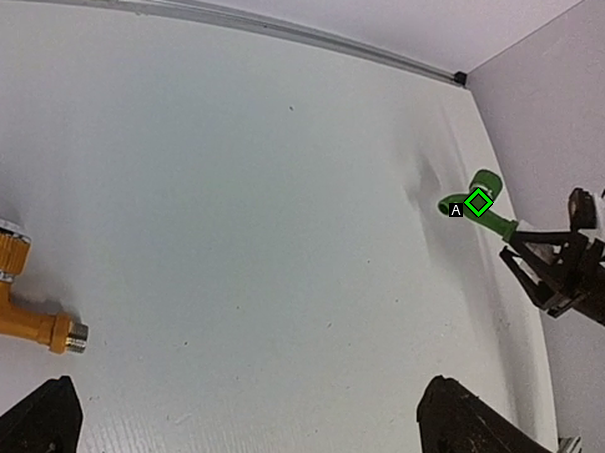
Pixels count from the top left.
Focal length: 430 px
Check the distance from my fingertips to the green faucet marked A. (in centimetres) It's 44.8 cm.
